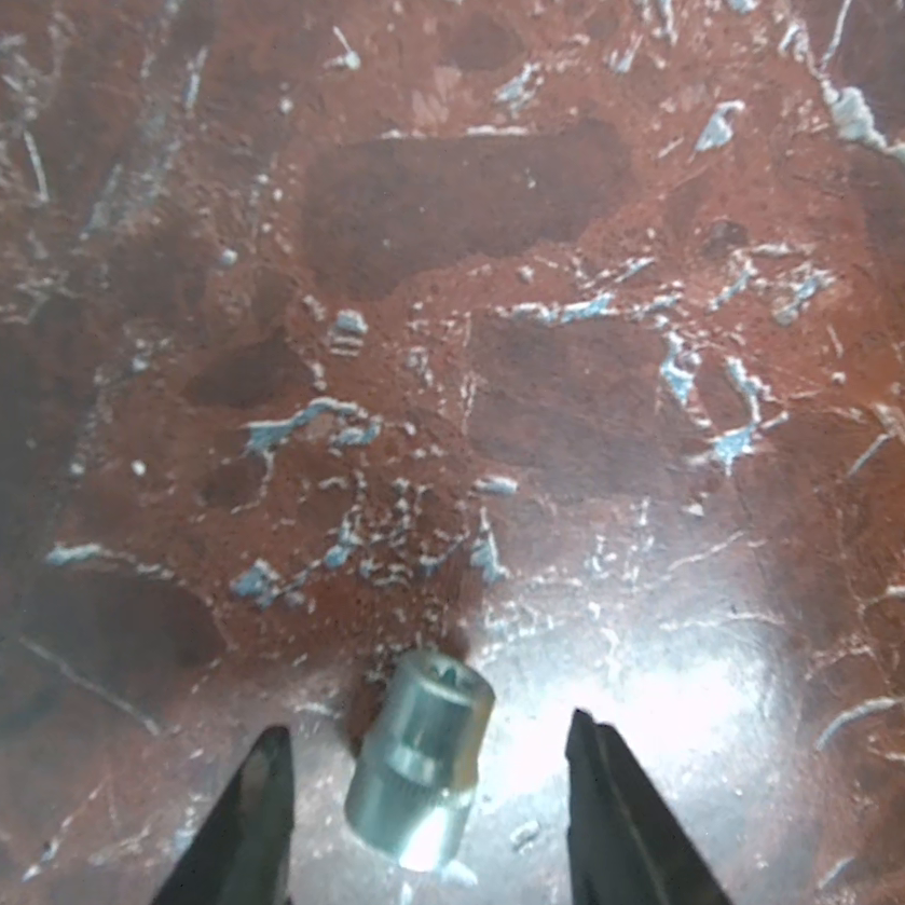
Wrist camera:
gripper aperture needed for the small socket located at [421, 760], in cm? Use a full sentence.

The width of the small socket located at [421, 760] is 1.7 cm.

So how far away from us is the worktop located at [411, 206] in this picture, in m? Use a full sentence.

Relative to the camera, the worktop located at [411, 206] sits at a depth of 0.113 m.

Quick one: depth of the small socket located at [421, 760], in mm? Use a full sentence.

In this image, the depth of the small socket located at [421, 760] is roughly 105 mm.

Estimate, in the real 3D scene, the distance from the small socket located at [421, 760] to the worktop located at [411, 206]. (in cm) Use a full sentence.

Going straight from the small socket located at [421, 760] to the worktop located at [411, 206] covers 7.7 cm.

